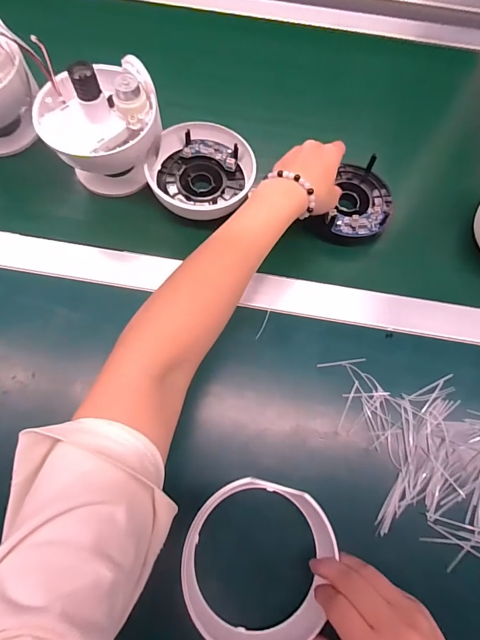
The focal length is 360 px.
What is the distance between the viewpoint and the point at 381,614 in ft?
0.726

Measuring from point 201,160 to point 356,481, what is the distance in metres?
0.376

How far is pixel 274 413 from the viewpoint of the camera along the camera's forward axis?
0.340m

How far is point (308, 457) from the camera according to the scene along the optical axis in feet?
1.073

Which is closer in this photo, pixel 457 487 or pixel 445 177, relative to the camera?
pixel 457 487

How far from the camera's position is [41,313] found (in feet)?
1.202

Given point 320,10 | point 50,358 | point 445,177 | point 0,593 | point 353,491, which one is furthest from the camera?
point 445,177

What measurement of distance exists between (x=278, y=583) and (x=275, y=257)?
32.8 cm

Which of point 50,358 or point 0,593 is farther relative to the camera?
point 50,358

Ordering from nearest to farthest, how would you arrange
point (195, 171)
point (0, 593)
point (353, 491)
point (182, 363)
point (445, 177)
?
point (0, 593), point (182, 363), point (353, 491), point (195, 171), point (445, 177)

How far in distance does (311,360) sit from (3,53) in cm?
44.1

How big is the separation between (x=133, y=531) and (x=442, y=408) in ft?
0.987

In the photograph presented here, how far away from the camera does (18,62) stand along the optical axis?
38.6cm

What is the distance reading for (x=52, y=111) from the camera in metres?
0.373

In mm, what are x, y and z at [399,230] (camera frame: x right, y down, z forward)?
(386, -215, 877)

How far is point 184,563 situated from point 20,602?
0.448ft

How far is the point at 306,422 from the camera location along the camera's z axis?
0.340 metres

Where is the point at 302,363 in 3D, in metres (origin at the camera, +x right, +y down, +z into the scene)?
(0.063, 0.044, 0.360)

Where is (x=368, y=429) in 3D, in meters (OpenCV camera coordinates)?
(0.123, 0.105, 0.339)

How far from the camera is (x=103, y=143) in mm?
361

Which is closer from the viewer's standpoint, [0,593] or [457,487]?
[0,593]

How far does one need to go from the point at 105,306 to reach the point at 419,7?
718mm

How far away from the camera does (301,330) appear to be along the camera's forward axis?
371mm
